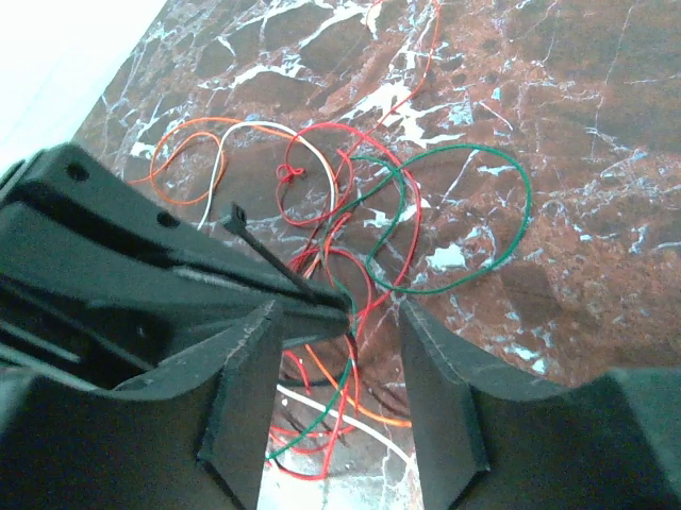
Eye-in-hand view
### Say which is more distant from the camera: the point at column 476, row 341 or the point at column 559, row 35.
[A] the point at column 476, row 341
[B] the point at column 559, row 35
B

### For this image, determine the depth of the point at column 143, row 299.
[A] 8.2 cm
[B] 13.8 cm
[C] 39.0 cm
[D] 23.2 cm
B

### Please report the distance between the lens and the point at column 527, row 92.
[A] 34.0 cm
[B] 23.4 cm
[C] 49.2 cm
[D] 71.3 cm
B

### Please verify whether the lens is less than 64 cm from the point at column 334, row 64.
[A] Yes
[B] No
A

